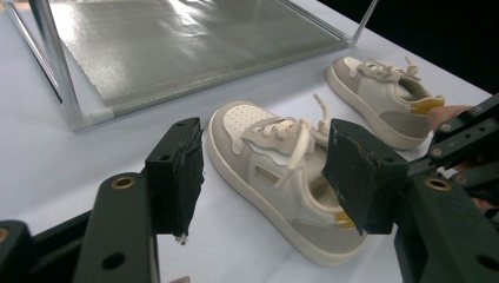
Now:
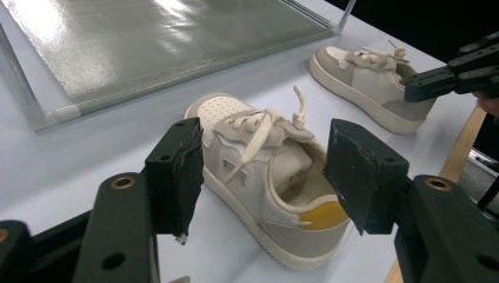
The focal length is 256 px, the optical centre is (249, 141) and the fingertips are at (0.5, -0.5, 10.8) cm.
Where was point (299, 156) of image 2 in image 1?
[323, 160]
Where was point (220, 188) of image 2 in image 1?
[251, 192]
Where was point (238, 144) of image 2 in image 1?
[270, 151]
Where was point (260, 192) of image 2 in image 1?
[296, 195]
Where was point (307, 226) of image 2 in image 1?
[342, 225]
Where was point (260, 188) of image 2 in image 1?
[296, 191]
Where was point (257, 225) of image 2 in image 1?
[290, 226]
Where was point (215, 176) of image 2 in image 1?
[246, 181]
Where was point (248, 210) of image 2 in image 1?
[281, 212]
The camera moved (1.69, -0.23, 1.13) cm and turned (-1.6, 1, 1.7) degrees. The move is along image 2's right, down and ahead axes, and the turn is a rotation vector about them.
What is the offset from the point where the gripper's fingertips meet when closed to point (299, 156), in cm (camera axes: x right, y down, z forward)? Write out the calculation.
Same point in image 1: (323, 160)
Lens distortion: small
Corrected for the turn = (323, 160) rotated by (1.6, -1, -1.7) degrees = (318, 151)
Shift in x = 318 - 299 = 19 px
Pixels from centre = 318 - 249 = 69 px
Depth = (focal length * move right - pixels from centre * move ahead) / shift = (256 * 1.69 - 69 * 1.13) / 19 = (432.64 - 77.97) / 19 = 354.67 / 19 = 18.7 cm
Right of the camera = (x - centre x) * depth / focal length = (299 - 249) * 18.7 / 256 = 3.7 cm
Down from the camera = (y - centre y) * depth / focal length = (156 - 141) * 18.7 / 256 = 1.1 cm
From the fingertips = (right, down, depth) - fingertips = (3.7, 1.1, 18.7) - (0.5, -0.5, 10.8) = (3.2, 1.6, 7.9) cm
Would the fingertips close on that exact spot? no
